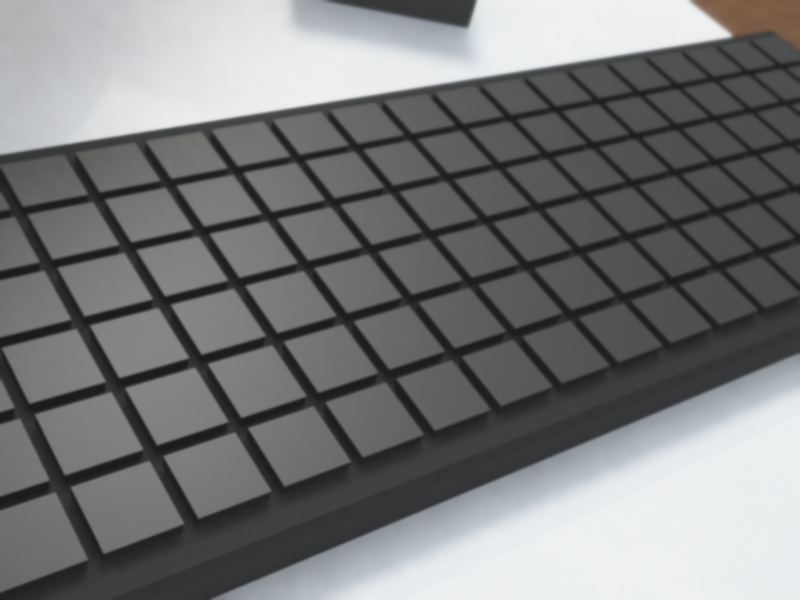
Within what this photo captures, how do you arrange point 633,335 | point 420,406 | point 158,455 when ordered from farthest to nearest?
point 633,335, point 420,406, point 158,455

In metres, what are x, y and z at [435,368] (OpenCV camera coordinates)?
(0.008, 0.016, 0.255)

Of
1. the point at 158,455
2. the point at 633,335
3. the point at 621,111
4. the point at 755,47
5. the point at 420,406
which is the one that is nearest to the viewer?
the point at 158,455

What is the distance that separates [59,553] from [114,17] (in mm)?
212

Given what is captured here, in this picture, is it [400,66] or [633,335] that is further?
[400,66]

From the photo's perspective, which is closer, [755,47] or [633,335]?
[633,335]

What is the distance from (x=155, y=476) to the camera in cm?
21.6

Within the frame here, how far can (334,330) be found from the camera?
10.08 inches

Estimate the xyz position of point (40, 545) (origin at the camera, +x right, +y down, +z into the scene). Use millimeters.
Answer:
(-65, 44, 199)

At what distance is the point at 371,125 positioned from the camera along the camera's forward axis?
1.046ft

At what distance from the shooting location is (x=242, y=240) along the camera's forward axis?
0.27 metres

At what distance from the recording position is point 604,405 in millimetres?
265

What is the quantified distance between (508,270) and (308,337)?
6.4cm

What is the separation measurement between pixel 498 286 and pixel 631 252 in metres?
0.05

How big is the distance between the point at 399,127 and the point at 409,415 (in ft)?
0.37

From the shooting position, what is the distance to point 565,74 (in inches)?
14.46

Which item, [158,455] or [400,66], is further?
[400,66]

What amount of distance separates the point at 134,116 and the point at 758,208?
0.19m

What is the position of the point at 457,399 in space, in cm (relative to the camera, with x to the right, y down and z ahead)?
(1.3, 2.3, 25.0)

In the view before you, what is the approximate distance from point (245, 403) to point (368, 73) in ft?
0.56

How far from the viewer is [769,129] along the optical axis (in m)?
0.37

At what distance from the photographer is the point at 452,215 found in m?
0.30

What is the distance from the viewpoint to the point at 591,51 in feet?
1.38
